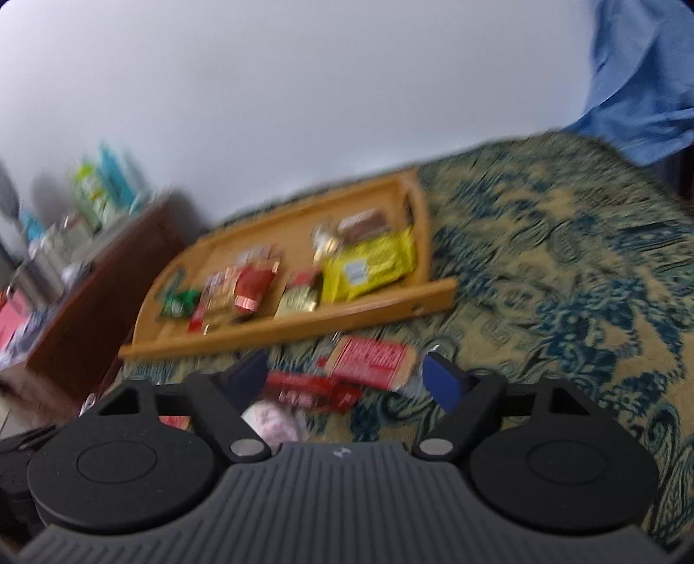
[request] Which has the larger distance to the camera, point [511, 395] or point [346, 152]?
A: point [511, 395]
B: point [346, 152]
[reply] B
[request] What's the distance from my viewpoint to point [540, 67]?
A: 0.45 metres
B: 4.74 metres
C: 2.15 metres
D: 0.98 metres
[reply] A
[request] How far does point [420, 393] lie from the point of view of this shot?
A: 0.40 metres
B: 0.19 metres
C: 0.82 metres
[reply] B
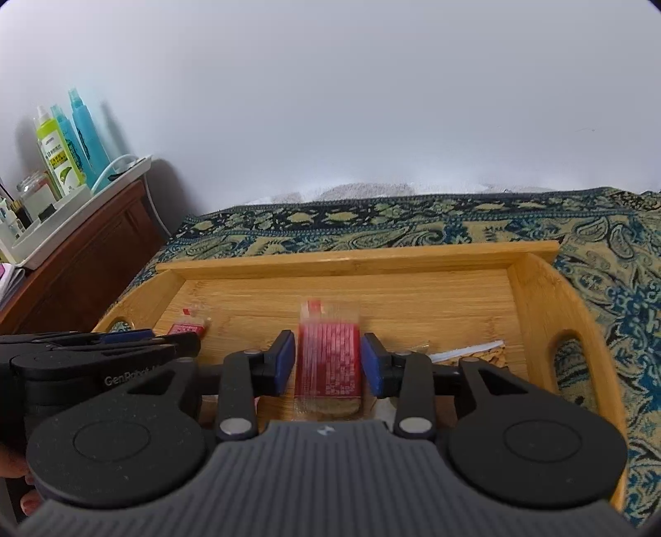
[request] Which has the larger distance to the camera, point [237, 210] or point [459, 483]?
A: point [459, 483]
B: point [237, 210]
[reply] B
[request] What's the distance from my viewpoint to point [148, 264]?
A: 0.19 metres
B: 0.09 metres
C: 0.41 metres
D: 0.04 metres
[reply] C
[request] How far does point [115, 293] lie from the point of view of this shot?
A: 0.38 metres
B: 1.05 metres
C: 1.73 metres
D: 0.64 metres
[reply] A
